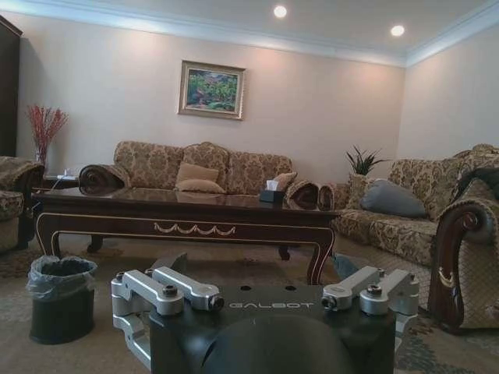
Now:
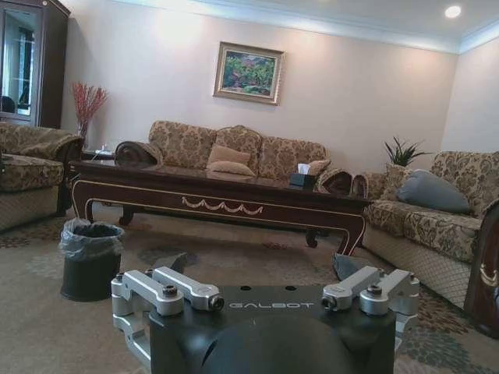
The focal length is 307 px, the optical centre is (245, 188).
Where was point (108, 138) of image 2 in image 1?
[70, 162]
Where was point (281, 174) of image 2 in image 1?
[249, 189]
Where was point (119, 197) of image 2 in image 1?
[88, 228]
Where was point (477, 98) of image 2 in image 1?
[424, 108]
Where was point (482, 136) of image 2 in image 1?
[431, 143]
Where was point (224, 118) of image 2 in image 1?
[191, 136]
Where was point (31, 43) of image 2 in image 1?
out of view
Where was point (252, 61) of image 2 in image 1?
[215, 78]
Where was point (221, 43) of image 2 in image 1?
[184, 61]
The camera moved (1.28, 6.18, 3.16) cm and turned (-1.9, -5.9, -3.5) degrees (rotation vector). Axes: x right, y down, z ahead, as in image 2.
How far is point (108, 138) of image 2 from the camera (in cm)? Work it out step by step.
In image 1: (70, 162)
Lens distortion: small
Without the rotation = (70, 162) rotated by (1.9, 5.9, 3.5) degrees = (111, 144)
Shift in y = 144 - 138 = 6 px, too small to triangulate
Depth ≈ 374.5 cm
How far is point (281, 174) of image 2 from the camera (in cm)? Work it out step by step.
In image 1: (249, 189)
Lens distortion: small
Without the rotation = (249, 189) rotated by (1.9, 5.9, 3.5) degrees = (281, 180)
Shift in y = 180 - 174 = 6 px, too small to triangulate
Depth ≈ 346.1 cm
